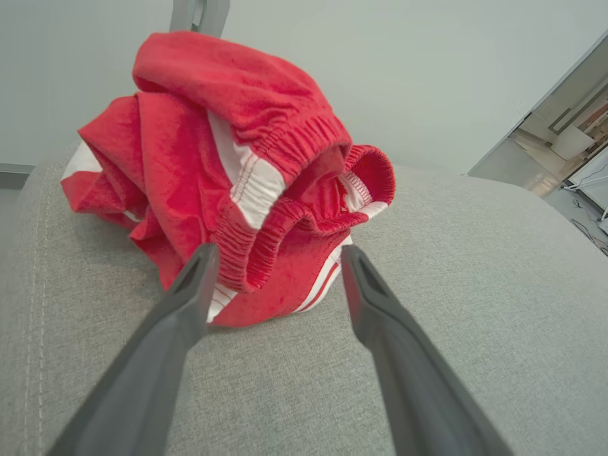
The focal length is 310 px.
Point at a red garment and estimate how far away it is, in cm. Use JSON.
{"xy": [218, 160], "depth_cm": 14.3}
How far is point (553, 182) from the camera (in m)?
2.956
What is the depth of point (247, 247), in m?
0.125
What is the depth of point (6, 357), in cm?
18.4
